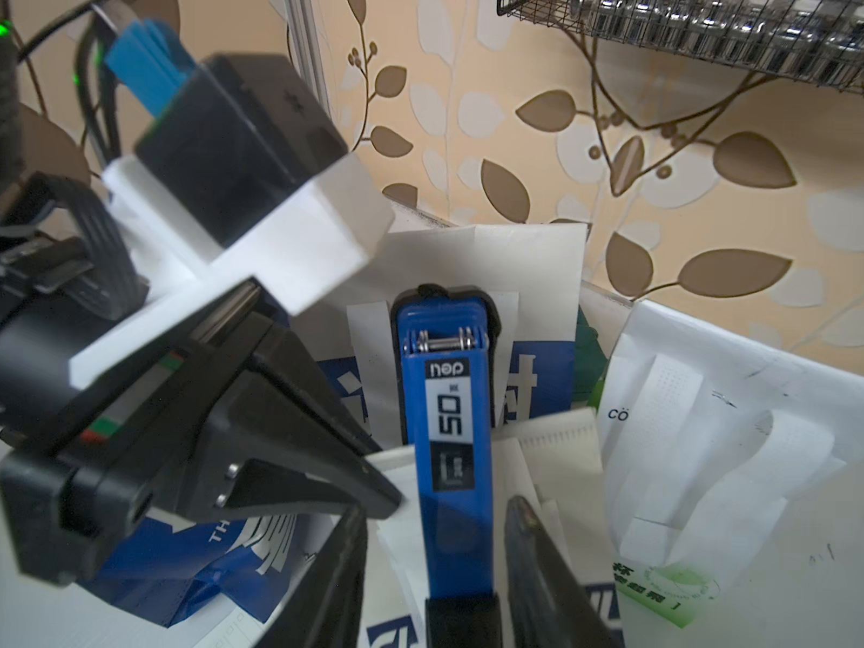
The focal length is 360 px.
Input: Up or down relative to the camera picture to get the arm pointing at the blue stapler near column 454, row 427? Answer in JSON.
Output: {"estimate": "up"}
